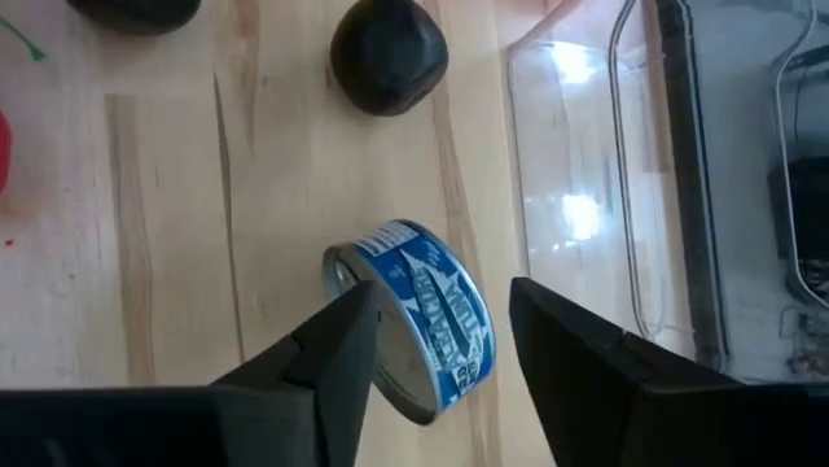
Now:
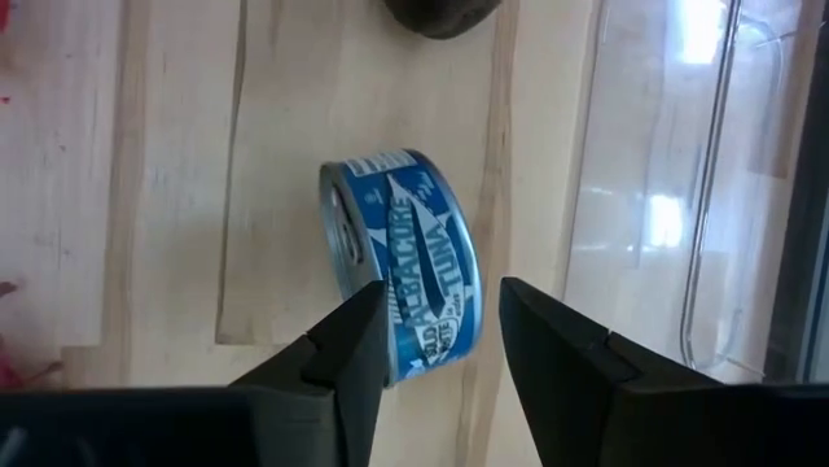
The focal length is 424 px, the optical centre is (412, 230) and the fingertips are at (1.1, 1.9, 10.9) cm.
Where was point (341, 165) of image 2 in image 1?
[352, 246]
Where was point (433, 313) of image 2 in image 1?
[462, 355]
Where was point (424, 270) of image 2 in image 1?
[450, 323]
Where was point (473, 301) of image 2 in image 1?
[488, 336]
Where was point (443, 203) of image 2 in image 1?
[450, 264]
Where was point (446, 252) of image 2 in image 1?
[463, 304]
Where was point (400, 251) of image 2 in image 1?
[430, 312]
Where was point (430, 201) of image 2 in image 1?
[441, 265]
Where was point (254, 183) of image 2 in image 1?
[256, 270]
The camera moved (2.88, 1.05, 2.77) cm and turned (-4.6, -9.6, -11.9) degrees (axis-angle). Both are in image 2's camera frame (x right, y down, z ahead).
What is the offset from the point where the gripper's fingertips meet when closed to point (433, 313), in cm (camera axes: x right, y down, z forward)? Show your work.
Match in image 1: (462, 355)
Lens distortion: small
Corrected for the turn = (462, 355) rotated by (4.6, 9.6, 11.9) degrees = (510, 337)
Shift in x = 510 - 433 = 77 px
Pixels from centre = 510 - 412 = 98 px
Depth = (focal length * move right - pixels from centre * move ahead) / shift = (424 * 2.88 - 98 * 2.77) / 77 = (1221.12 - 271.46) / 77 = 949.66 / 77 = 12.3 cm
Right of the camera = (x - centre x) * depth / focal length = (433 - 412) * 12.3 / 424 = 0.6 cm
Down from the camera = (y - centre y) * depth / focal length = (313 - 230) * 12.3 / 424 = 2.4 cm
From the fingertips = (right, down, depth) - fingertips = (0.6, 2.4, 12.3) - (1.1, 1.9, 10.9) = (-0.5, 0.5, 1.4) cm
Is that point where the fingertips would close? maybe
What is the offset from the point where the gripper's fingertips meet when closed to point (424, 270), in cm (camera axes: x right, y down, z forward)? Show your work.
Match in image 1: (450, 323)
Lens distortion: small
Corrected for the turn = (450, 323) rotated by (4.6, 9.6, 11.9) degrees = (505, 303)
Shift in x = 505 - 424 = 81 px
Pixels from centre = 505 - 412 = 93 px
Depth = (focal length * move right - pixels from centre * move ahead) / shift = (424 * 2.88 - 93 * 2.77) / 81 = (1221.12 - 257.61) / 81 = 963.51 / 81 = 11.9 cm
Right of the camera = (x - centre x) * depth / focal length = (424 - 412) * 11.9 / 424 = 0.3 cm
Down from the camera = (y - centre y) * depth / focal length = (270 - 230) * 11.9 / 424 = 1.1 cm
From the fingertips = (right, down, depth) - fingertips = (0.3, 1.1, 11.9) - (1.1, 1.9, 10.9) = (-0.8, -0.8, 1.0) cm
Is that point where the fingertips would close? maybe
